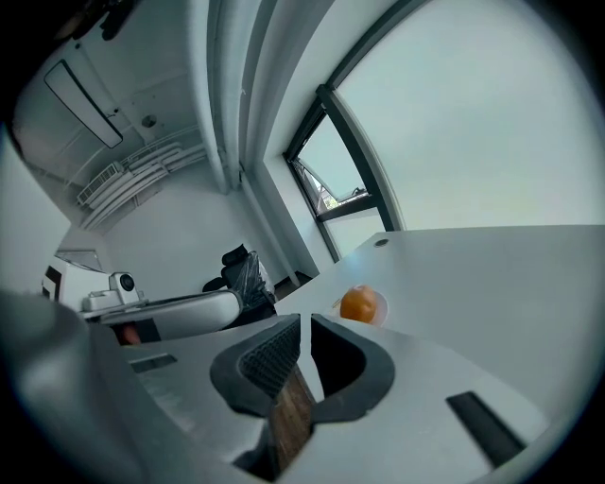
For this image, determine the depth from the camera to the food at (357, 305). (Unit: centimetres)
24.1 centimetres
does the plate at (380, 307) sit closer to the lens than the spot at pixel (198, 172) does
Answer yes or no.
Yes
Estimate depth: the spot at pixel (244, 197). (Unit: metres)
2.384 metres
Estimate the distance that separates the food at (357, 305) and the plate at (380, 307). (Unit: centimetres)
7.9 centimetres
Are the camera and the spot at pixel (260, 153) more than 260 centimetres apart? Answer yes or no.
No
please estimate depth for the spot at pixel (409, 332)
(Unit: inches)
7.6 inches
